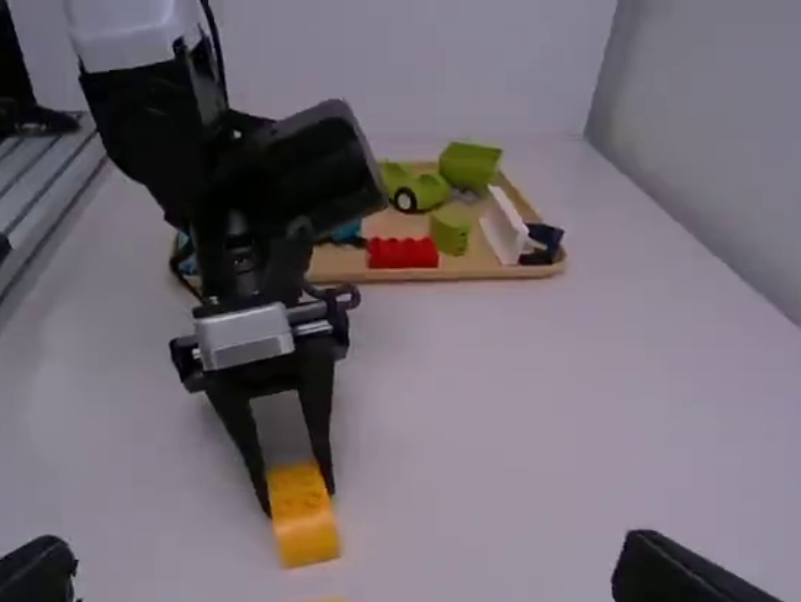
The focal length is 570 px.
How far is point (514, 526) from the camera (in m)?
0.325
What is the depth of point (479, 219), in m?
0.621
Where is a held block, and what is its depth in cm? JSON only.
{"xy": [302, 516], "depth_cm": 30.2}
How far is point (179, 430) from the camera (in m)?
0.378
